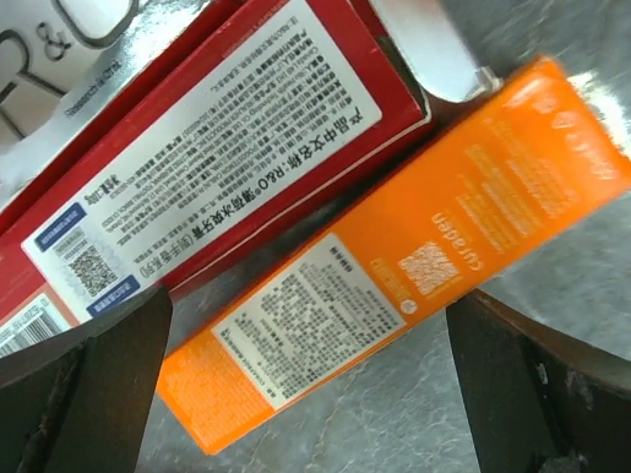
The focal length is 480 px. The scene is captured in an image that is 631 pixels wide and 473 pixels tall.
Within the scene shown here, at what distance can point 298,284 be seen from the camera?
138 mm

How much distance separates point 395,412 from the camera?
0.601ft

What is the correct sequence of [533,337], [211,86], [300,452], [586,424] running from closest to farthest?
1. [586,424]
2. [533,337]
3. [211,86]
4. [300,452]

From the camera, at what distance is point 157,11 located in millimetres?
124

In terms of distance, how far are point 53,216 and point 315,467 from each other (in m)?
0.141

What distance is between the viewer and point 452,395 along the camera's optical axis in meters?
0.176

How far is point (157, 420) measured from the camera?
215 mm

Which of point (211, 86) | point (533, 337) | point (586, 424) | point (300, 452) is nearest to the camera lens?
point (586, 424)

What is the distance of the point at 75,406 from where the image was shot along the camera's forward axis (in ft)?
0.292

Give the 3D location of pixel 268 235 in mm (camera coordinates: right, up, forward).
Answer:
(-14, 0, 141)

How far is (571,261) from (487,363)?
0.060 meters

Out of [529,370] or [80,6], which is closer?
[529,370]

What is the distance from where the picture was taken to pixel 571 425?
78mm

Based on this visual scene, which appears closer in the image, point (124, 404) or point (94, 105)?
point (124, 404)

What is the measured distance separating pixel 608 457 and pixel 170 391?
12.9 centimetres

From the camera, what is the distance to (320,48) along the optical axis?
117mm

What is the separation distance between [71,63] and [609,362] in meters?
0.149

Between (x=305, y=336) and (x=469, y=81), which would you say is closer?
(x=469, y=81)

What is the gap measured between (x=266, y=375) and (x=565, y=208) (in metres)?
0.096

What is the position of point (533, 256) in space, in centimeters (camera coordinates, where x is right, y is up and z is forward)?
(7.1, -0.7, 15.5)

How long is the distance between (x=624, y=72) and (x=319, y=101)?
0.294 feet

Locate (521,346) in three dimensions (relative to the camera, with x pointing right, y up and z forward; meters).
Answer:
(0.041, -0.022, 0.096)

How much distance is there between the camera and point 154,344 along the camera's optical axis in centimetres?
13.3
